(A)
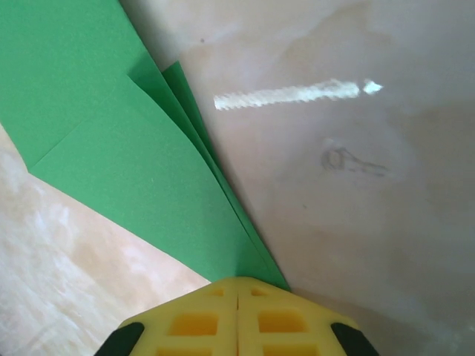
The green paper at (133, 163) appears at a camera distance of 96mm.
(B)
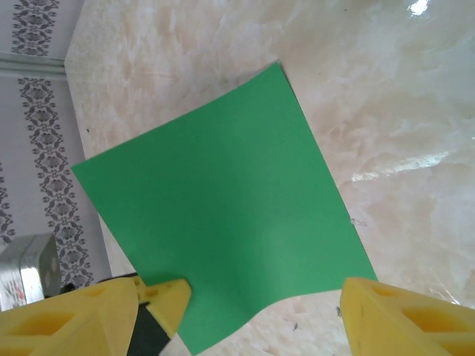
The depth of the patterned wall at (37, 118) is 697mm.
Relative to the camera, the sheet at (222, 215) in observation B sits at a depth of 240mm.
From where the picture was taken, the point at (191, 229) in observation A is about 93mm away.
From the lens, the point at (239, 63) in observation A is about 70mm away.
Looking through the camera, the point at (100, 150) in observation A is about 103mm away.
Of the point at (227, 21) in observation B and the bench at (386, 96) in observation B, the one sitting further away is the point at (227, 21) in observation B.
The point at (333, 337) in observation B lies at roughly 247mm from the camera.
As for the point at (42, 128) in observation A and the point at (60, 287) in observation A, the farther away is the point at (60, 287) in observation A.
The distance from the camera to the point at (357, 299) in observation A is 73mm.
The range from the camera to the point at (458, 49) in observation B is 157mm.
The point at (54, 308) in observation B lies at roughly 71mm from the camera.
